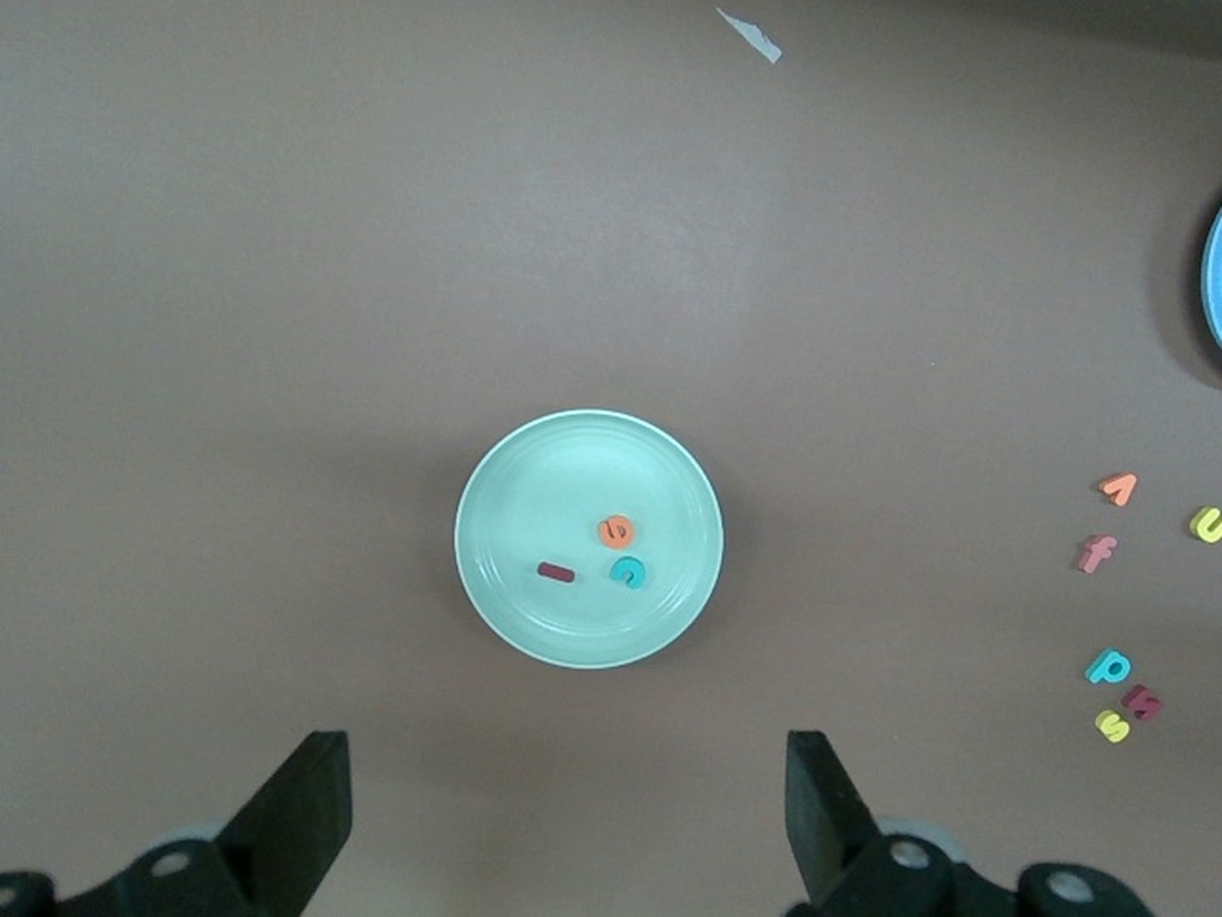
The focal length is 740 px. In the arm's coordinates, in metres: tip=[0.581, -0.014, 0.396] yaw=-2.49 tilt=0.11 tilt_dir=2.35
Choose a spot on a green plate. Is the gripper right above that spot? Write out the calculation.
Green plate: at (569, 469)
Going straight down, the gripper lands at: (594, 443)
Offset right in the image ≈ -0.019 m
Offset up in the image ≈ -0.020 m
Image right, in the arm's axes = (cos(yaw), sin(yaw)) = (cos(-2.49), sin(-2.49)) = (-0.795, -0.606)
Image up, in the arm's axes = (-sin(yaw), cos(yaw)) = (0.606, -0.795)
Move = offset right * image right + offset up * image up = -0.019 * (-0.795, -0.606) + (-0.020) * (0.606, -0.795) = (0.003, 0.027) m
Goal = tip + move = (0.581, -0.014) + (0.003, 0.027) = (0.584, 0.013) m
Length of the move = sqrt(0.003^2 + 0.027^2) = 0.027 m
Lined up (within 0.02 m)? 0.027 >= 0.02, so no
